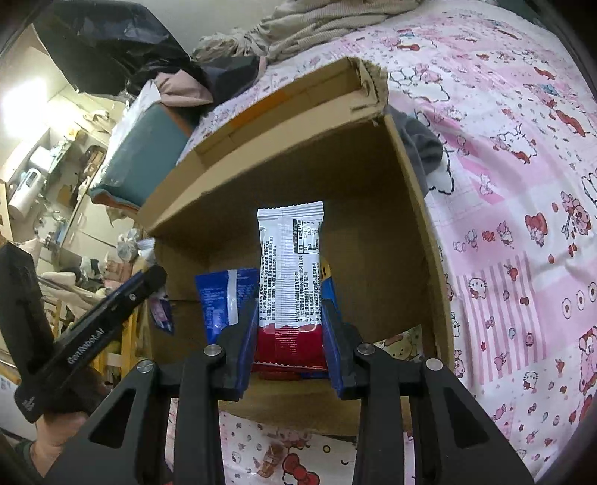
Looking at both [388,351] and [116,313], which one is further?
[388,351]

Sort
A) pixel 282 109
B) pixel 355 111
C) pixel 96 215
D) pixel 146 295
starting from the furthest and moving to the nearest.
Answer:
pixel 96 215
pixel 282 109
pixel 146 295
pixel 355 111

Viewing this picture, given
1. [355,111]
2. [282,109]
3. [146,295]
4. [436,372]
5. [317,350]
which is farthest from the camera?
[282,109]

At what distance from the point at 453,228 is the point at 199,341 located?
323 millimetres

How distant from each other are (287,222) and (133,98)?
45.85 inches

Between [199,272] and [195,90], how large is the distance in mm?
820

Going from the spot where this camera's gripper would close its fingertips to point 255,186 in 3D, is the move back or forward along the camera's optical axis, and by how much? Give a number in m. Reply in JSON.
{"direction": "forward", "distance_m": 0.056}

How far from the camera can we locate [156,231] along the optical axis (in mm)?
238

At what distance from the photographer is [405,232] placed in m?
0.188

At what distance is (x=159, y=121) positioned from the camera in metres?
0.612

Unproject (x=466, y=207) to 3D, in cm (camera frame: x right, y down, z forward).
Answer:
(17.4, -4.0, 17.3)

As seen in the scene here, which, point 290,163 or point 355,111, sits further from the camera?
point 290,163

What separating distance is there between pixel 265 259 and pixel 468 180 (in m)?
0.216

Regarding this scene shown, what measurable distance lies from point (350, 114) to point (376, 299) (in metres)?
0.153

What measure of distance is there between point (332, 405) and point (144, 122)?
33.00 inches

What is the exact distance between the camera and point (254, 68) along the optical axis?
0.661m

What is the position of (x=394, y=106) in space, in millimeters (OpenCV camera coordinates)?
(147, -198, 251)

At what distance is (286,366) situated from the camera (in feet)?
0.344

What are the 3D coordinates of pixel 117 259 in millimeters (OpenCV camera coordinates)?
(-1773, 114, 1891)

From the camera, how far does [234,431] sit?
223mm

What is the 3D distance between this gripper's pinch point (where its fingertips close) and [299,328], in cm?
2.2

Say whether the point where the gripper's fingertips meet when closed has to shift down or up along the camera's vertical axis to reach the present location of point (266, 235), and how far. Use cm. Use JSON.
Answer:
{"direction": "up", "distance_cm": 4.4}

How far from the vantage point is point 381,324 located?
185 mm

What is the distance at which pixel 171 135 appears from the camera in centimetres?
65.5

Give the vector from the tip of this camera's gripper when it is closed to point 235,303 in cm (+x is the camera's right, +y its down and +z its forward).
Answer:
(-5.6, 2.0, 9.8)

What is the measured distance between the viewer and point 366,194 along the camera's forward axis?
0.694 ft

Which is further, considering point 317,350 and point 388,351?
point 388,351
